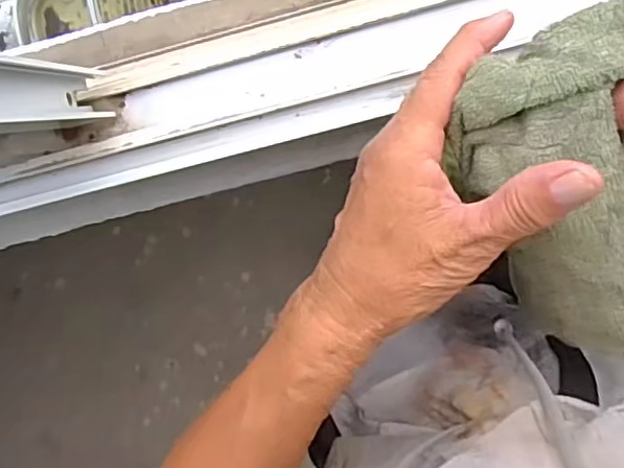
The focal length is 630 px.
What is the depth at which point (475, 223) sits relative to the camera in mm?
262

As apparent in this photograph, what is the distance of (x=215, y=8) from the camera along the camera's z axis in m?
0.43

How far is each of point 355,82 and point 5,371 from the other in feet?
3.92

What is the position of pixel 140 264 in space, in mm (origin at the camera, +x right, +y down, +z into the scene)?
(-343, 57, 1255)

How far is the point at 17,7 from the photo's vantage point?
1.21 meters

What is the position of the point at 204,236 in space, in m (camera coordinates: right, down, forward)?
(-0.220, 0.001, 1.277)

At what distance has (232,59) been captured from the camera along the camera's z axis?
1.288 feet

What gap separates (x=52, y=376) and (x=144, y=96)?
3.588ft

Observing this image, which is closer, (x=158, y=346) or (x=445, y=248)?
(x=445, y=248)

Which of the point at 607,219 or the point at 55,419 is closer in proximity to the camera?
the point at 607,219

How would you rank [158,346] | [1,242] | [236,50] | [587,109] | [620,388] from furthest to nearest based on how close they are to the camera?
[158,346]
[1,242]
[236,50]
[620,388]
[587,109]

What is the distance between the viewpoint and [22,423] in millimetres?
1340

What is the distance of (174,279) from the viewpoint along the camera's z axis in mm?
1286

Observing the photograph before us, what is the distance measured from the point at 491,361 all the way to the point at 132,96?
26.9 centimetres

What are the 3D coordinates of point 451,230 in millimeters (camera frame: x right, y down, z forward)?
(57, -3, 271)

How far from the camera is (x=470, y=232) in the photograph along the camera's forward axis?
0.26m

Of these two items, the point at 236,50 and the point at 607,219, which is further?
the point at 236,50

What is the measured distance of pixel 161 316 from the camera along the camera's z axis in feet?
4.27

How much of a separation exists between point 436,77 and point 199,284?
1.08 m

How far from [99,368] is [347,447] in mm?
1079

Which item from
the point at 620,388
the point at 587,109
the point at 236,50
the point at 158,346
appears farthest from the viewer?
the point at 158,346

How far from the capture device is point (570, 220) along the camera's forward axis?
0.27 m

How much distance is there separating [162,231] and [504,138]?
40.98 inches
